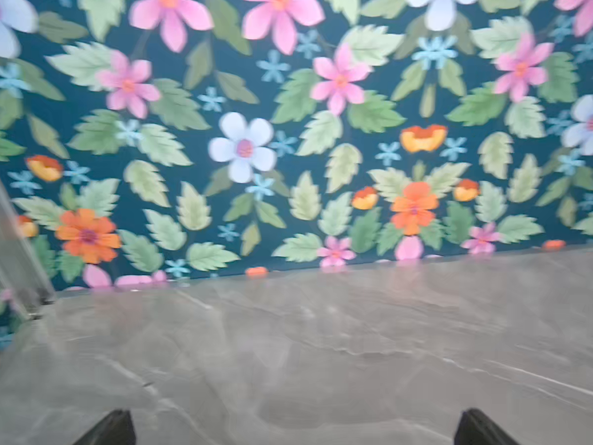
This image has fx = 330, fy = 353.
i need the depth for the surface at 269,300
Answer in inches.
About 18.2 inches
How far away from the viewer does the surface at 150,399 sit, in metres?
About 0.341 metres
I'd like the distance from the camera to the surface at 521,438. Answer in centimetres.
About 29.7 centimetres
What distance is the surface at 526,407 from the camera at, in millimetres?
About 322 millimetres
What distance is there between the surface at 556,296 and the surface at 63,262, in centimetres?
About 72.1 centimetres
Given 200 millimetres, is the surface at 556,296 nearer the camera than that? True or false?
False
